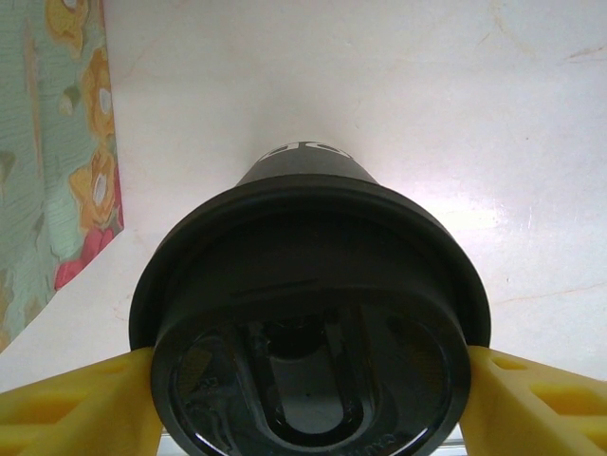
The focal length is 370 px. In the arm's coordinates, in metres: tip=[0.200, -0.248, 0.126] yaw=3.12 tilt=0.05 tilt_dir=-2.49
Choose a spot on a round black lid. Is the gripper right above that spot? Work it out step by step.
Round black lid: at (308, 313)
Spot straight below the gripper: (310, 366)
Error right in the picture ≈ -0.001 m
Error up in the picture ≈ 0.028 m
Picture right, in the arm's axes = (cos(yaw), sin(yaw)) = (cos(3.12), sin(3.12)) = (-1.000, 0.022)
Picture up, in the arm's axes = (-sin(yaw), cos(yaw)) = (-0.022, -1.000)
Move = error right * picture right + error up * picture up = -0.001 * (-1.000, 0.022) + 0.028 * (-0.022, -1.000) = (0.000, -0.028) m
Target = tip + move = (0.200, -0.248) + (0.000, -0.028) = (0.200, -0.276) m
Distance to move = sqrt(0.000^2 + (-0.028)^2) = 0.028 m
Lined up (within 0.02 m)? 0.028 >= 0.02, so no
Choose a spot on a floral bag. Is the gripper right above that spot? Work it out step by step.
Floral bag: at (47, 142)
Spot straight below the gripper: (310, 366)
Error right in the picture ≈ -0.084 m
Error up in the picture ≈ 0.048 m
Picture right, in the arm's axes = (cos(yaw), sin(yaw)) = (cos(3.12), sin(3.12)) = (-1.000, 0.022)
Picture up, in the arm's axes = (-sin(yaw), cos(yaw)) = (-0.022, -1.000)
Move = error right * picture right + error up * picture up = -0.084 * (-1.000, 0.022) + 0.048 * (-0.022, -1.000) = (0.083, -0.050) m
Target = tip + move = (0.200, -0.248) + (0.083, -0.050) = (0.283, -0.298) m
Distance to move = sqrt(0.083^2 + (-0.050)^2) = 0.097 m
Lined up (within 0.02 m)? 0.097 >= 0.02, so no
